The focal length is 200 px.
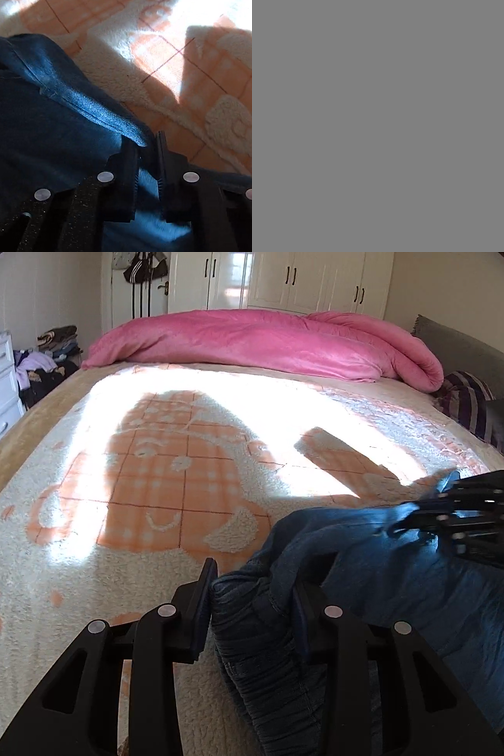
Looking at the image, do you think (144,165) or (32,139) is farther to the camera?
(32,139)

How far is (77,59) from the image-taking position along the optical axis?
0.656 ft

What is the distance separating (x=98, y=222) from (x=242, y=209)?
50 mm

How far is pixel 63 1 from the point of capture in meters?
0.247

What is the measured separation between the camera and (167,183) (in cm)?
7.7

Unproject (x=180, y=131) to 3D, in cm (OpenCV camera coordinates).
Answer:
(4.5, 0.5, 16.5)

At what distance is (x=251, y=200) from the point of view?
60 millimetres

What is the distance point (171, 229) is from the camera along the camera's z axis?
0.381 ft

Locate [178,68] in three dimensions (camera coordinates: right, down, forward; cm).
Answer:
(5.2, -5.6, 19.0)

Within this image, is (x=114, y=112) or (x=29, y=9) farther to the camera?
(x=29, y=9)

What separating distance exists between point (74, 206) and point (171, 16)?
242mm

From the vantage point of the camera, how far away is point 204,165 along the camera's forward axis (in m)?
0.151

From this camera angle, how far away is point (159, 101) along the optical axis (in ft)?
0.580

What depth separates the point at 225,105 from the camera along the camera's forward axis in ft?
0.560

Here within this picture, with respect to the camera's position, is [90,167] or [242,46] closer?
[90,167]

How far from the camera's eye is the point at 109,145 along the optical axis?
0.139 meters

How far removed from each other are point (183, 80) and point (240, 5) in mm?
192

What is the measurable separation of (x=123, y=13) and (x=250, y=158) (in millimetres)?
220

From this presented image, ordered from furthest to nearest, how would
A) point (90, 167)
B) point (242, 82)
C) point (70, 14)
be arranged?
point (70, 14), point (242, 82), point (90, 167)

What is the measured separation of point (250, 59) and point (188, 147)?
0.134 m

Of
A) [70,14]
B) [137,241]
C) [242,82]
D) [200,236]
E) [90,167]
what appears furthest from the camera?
[70,14]

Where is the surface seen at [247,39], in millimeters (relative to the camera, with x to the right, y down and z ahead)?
(153, -104, 204)

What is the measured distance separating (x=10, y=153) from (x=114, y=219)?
112 mm
